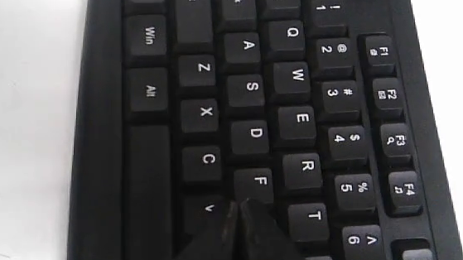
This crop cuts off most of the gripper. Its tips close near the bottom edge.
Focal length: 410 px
**Question:** How far must the jaws travel forward to reach the level of the keyboard located at (x=250, y=88)?
A. 57 mm
B. 375 mm
C. 107 mm
D. 200 mm
**Answer:** A.

**Question:** alignment move for the keyboard located at (x=250, y=88)?
A. right 6 mm, up 35 mm
B. right 6 mm, down 35 mm
**Answer:** A.

